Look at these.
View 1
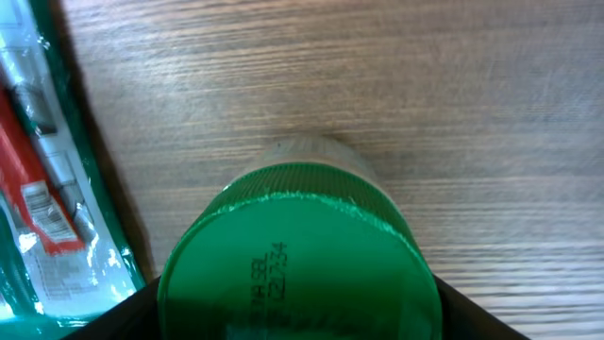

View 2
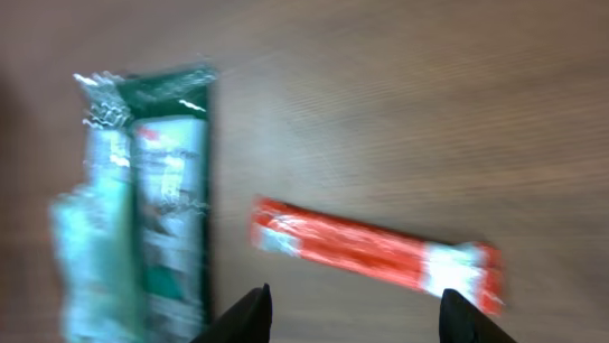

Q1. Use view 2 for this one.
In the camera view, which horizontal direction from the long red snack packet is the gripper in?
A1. left

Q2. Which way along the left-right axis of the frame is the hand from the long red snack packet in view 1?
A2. right

